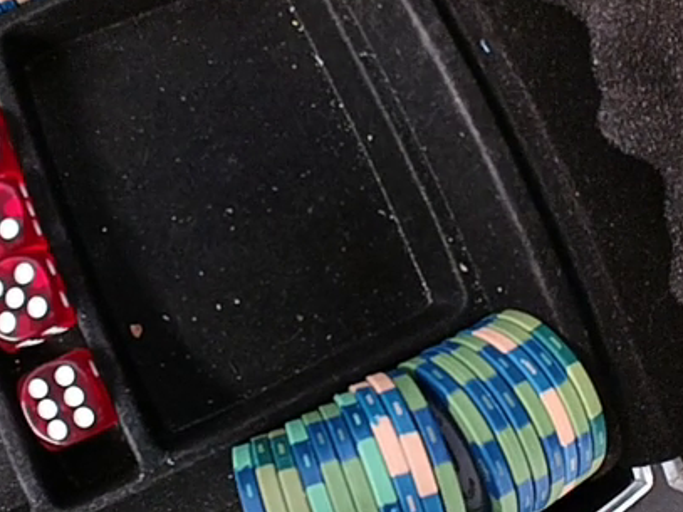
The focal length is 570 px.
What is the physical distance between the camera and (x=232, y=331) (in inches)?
4.55

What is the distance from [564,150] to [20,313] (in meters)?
0.10

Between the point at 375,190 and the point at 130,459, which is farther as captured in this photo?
the point at 375,190

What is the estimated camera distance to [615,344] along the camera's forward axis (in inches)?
3.97

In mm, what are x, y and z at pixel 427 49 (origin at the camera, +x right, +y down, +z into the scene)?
(16, -38, 100)

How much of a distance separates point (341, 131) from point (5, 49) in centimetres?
7.7

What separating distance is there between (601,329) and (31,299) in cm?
10.7

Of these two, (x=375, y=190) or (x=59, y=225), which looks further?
(x=375, y=190)

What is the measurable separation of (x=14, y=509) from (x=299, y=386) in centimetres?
6.7

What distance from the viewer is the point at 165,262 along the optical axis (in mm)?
114

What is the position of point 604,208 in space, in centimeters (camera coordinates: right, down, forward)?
(4.9, -0.9, 10.0)

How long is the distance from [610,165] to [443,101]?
0.111 ft

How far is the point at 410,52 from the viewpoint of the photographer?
0.10 metres

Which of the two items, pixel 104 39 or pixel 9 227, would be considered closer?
pixel 9 227

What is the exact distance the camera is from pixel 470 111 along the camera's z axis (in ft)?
0.33

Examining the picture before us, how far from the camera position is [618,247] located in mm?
100

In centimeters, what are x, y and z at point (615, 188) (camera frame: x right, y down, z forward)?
(5.2, -1.3, 10.0)

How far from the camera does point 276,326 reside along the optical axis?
11.7 centimetres

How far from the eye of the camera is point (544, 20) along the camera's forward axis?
0.330 feet

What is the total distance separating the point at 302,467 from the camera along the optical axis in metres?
0.09
